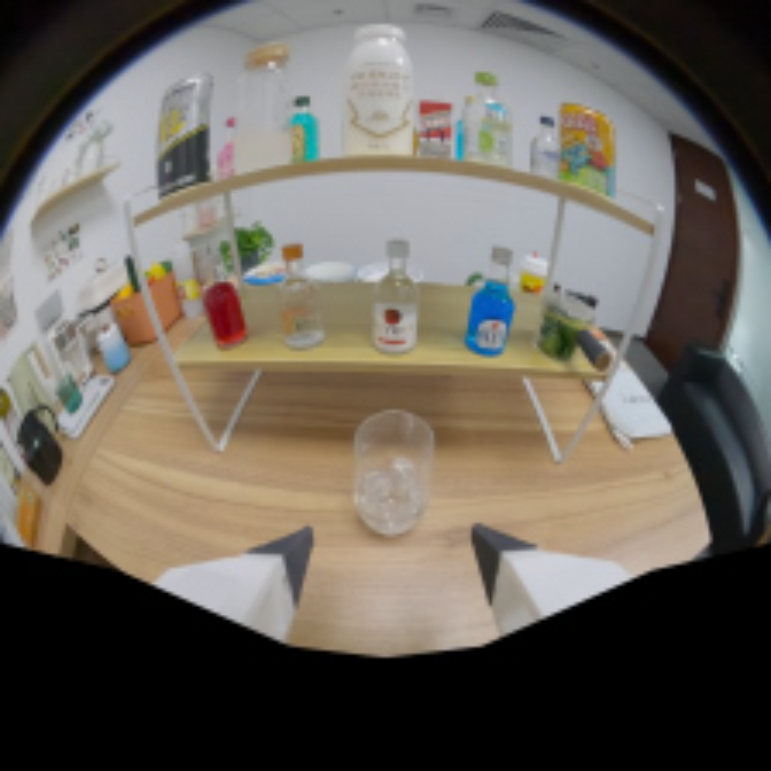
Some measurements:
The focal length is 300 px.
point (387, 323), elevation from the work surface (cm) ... 19.2
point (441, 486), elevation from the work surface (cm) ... 0.0
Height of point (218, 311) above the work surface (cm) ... 20.3
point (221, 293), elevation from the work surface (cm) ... 21.9
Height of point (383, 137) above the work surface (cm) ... 34.5
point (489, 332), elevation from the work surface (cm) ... 18.5
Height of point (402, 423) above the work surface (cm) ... 12.7
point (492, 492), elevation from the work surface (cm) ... 0.0
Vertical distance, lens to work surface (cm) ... 31.5
